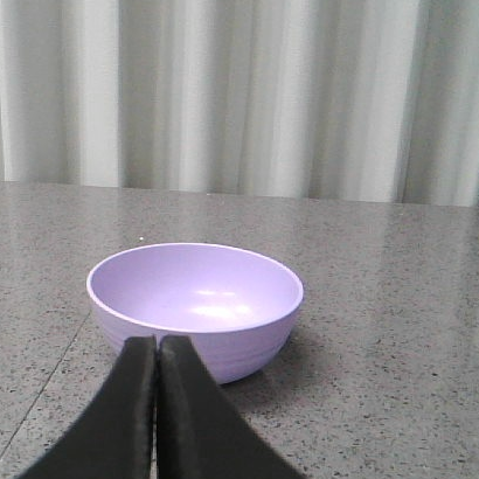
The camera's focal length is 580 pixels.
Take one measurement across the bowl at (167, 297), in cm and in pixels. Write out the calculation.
Real span ≈ 12.9 cm
Endpoints: (89, 274), (290, 333)
Span in pixels = √((290 - 89)² + (333 - 274)²) = 209 px
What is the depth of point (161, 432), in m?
0.098
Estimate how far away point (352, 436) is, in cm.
31.2
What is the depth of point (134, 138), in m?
0.806
